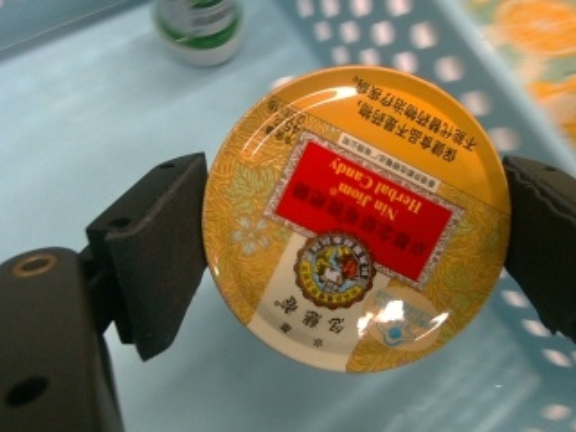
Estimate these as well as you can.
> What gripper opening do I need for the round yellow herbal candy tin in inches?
around 2.5 inches
